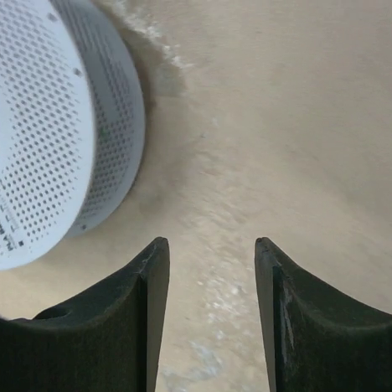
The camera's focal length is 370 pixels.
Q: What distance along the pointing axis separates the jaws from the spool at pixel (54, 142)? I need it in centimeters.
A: 8.3 centimeters
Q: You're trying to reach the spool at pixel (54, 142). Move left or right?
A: Left
